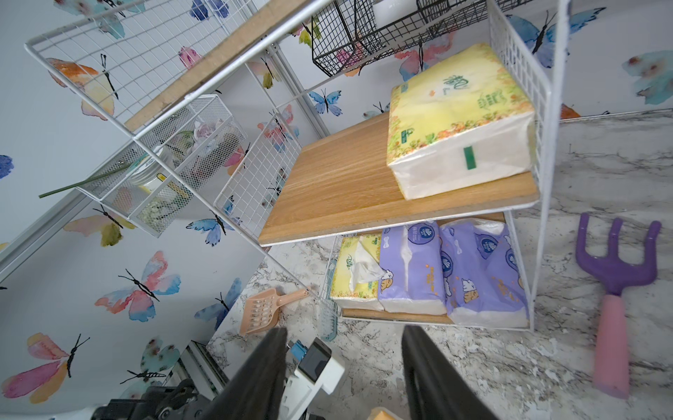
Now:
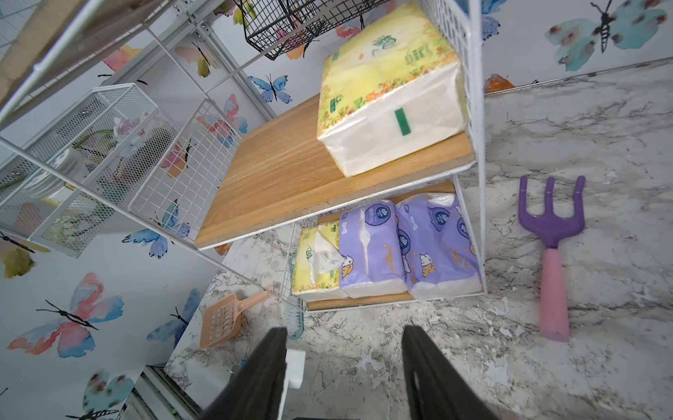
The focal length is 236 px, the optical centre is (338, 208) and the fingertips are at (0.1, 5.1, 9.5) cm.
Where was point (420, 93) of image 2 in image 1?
[491, 135]
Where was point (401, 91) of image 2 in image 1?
[473, 132]
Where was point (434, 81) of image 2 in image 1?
[507, 126]
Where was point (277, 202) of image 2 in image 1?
[337, 214]
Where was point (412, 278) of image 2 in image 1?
[453, 302]
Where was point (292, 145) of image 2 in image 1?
[351, 162]
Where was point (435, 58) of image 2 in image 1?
[509, 106]
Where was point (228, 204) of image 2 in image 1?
[289, 209]
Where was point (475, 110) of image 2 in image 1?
[546, 156]
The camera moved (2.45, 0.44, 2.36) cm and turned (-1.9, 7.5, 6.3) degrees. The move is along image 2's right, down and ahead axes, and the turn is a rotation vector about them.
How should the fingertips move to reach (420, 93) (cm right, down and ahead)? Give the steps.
Same point in image 1: (491, 135)
Lens distortion: small, but non-square pixels can throw off triangulation
Depth by eye ≈ 13.9 cm
Right of the camera ≈ 4.8 cm
Down from the camera ≈ -6.3 cm
From the fingertips = (right, down, depth) − fingertips = (4.8, -6.3, 13.9) − (0.1, 5.1, 9.5) = (4.7, -11.4, 4.4) cm
Between the fingers? no
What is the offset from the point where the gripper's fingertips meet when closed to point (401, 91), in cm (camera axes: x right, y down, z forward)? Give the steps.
Same point in image 1: (473, 132)
Lens distortion: small
Without the rotation = (473, 132) rotated by (1.9, -7.5, -6.3) degrees = (427, 116)
Parallax in x = 427 − 401 = 26 px
Pixels from centre = 427 − 338 = 89 px
Depth = (focal length × move right − pixels from centre × move ahead) ÷ parallax = (236 × 2.45 − 89 × 2.36) ÷ 26 = (578.2 − 210.04) ÷ 26 = 368.16 ÷ 26 = 14.2 cm
Right of the camera ≈ 3.8 cm
Down from the camera ≈ -6.6 cm
From the fingertips = (right, down, depth) − fingertips = (3.8, -6.6, 14.2) − (0.1, 5.1, 9.5) = (3.7, -11.7, 4.7) cm
Between the fingers? no
